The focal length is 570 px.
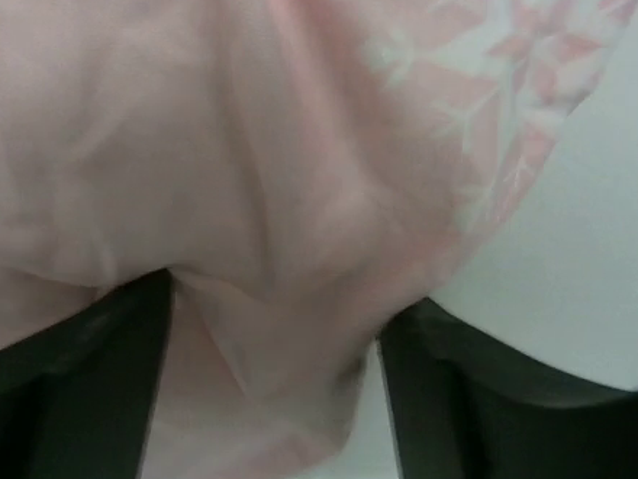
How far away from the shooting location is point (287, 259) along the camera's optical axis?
0.408ft

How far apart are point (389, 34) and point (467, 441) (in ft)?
0.267

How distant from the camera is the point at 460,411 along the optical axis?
0.077 metres

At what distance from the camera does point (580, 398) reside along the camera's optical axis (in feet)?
0.212

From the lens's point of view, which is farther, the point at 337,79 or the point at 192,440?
the point at 192,440

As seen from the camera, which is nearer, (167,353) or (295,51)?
(295,51)

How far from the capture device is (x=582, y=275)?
0.165 metres

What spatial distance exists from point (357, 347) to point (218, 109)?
6.3 centimetres

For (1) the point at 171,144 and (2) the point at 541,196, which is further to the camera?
(2) the point at 541,196

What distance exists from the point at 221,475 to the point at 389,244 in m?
0.083

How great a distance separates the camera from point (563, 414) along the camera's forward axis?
48mm

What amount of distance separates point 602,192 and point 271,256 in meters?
0.096

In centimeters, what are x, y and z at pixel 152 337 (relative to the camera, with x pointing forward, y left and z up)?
(13.2, 3.9, -2.3)

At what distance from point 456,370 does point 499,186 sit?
69 mm

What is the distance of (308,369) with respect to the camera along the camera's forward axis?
13.9cm

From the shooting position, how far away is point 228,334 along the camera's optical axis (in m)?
0.136

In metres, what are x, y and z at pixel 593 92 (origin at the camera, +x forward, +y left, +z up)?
(0.148, -0.071, 0.038)

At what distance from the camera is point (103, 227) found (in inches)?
4.77

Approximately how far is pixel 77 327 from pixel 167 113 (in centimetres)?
4.6

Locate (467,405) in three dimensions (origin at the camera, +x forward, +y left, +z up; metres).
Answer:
(0.073, -0.019, -0.021)

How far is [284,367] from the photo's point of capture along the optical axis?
139 millimetres
